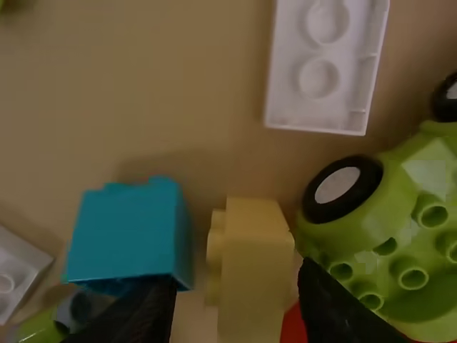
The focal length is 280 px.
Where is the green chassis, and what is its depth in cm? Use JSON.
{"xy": [400, 250], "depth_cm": 8.4}
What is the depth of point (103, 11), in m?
0.092
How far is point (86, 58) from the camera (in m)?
0.095
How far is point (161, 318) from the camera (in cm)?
7.9
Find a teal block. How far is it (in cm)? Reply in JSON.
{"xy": [128, 232], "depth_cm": 8.2}
